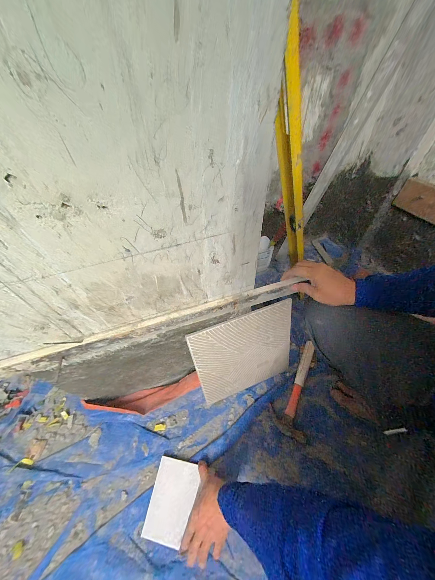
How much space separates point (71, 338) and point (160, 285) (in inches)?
7.77

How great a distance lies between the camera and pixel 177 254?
0.322m

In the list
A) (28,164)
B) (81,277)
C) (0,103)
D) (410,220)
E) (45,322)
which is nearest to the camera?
(0,103)

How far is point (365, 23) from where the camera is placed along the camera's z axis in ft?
1.838

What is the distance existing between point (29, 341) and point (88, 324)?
0.314 ft

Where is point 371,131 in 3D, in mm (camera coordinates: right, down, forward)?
(599, -616, 781)

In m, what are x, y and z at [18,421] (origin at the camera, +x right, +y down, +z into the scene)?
(-0.619, 0.409, 0.625)

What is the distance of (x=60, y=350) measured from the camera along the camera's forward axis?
1.200 feet

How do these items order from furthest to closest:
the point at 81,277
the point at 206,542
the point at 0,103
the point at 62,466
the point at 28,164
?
the point at 62,466 → the point at 206,542 → the point at 81,277 → the point at 28,164 → the point at 0,103

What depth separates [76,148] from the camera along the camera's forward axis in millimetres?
194

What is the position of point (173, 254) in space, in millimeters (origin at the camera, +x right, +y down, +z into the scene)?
(-69, -56, 320)

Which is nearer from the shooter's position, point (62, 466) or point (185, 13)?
point (185, 13)

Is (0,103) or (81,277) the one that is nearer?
(0,103)

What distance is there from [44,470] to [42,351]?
445 mm

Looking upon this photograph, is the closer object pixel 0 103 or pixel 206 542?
pixel 0 103

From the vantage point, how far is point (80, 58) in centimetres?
15.9

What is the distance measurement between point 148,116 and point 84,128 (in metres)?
0.060

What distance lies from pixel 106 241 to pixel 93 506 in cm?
67.4

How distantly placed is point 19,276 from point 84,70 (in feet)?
0.796

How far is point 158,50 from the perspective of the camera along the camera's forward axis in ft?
0.553

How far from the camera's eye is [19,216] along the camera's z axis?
218mm

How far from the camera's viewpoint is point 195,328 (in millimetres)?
498

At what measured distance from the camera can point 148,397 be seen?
24.36 inches
